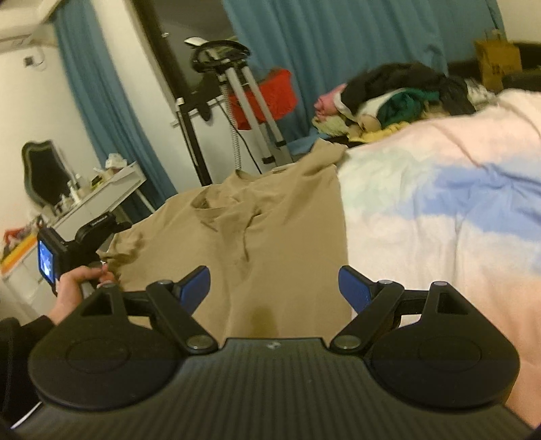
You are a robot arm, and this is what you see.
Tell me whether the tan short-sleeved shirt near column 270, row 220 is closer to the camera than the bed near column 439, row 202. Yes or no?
No.
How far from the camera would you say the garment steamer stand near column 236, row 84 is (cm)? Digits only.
87.7
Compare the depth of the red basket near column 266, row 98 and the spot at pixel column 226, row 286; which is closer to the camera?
spot at pixel column 226, row 286
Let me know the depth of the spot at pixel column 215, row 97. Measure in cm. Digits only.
149.1
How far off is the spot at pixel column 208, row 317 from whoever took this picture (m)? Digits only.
0.234
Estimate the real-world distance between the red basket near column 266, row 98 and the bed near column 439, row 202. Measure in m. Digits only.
0.948
